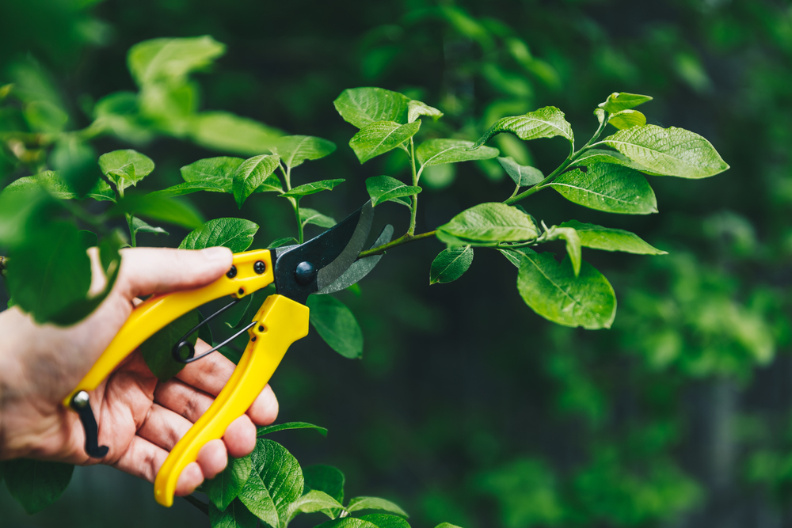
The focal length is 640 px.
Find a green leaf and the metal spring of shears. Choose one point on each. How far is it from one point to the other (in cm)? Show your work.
Green leaf: pixel (668, 151), depth: about 27.3 cm
Metal spring of shears: pixel (196, 329), depth: about 31.4 cm
Difference in the image plane: about 22.9 cm
Depth difference = 31.4 - 27.3 = 4.1 cm
Total distance = sqrt(difference in the image plane^2 + depth difference^2) = sqrt(22.9^2 + 4.1^2) = 23.3 cm
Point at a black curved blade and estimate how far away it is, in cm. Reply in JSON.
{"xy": [323, 256], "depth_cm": 34.2}
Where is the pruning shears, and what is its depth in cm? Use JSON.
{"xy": [263, 330], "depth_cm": 32.6}
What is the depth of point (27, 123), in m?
0.229
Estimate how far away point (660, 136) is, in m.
0.277
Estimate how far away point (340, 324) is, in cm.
38.4
